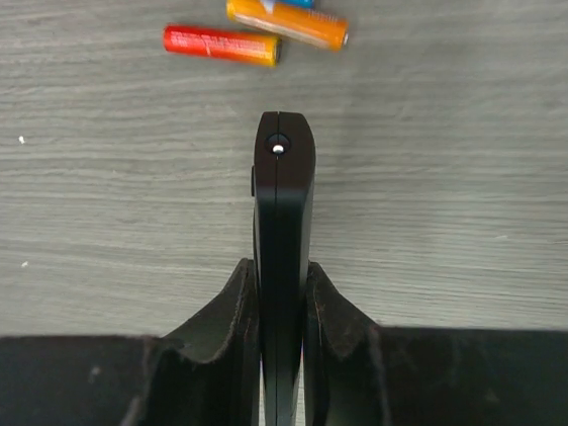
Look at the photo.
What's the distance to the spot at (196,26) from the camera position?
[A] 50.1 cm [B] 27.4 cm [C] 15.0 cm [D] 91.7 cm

C

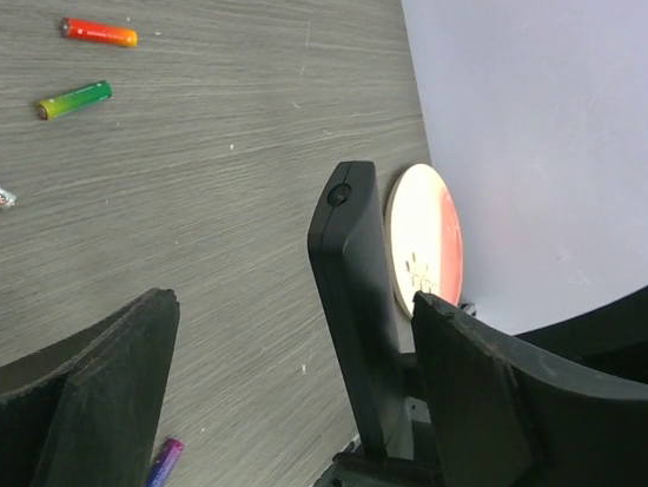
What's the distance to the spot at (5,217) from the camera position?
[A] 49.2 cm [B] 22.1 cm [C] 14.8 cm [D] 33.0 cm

B

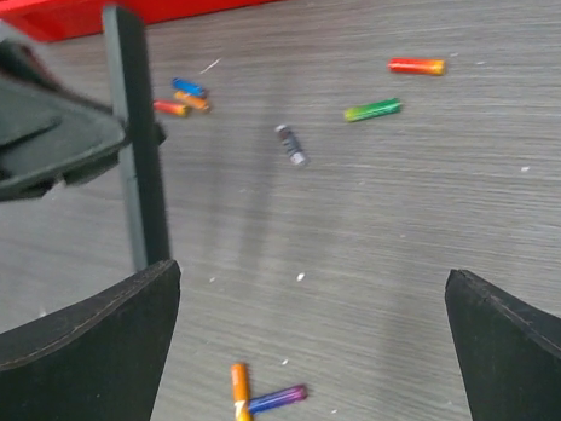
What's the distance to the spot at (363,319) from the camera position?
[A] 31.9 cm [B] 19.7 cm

A

